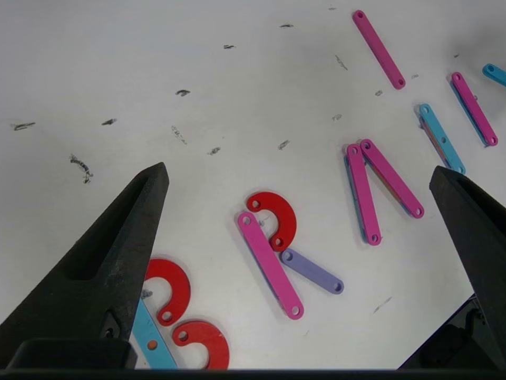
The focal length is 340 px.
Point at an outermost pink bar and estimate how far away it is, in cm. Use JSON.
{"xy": [459, 85], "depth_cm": 52.7}
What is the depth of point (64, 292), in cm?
7.3
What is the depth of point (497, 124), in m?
0.553
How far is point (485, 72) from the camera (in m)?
0.546
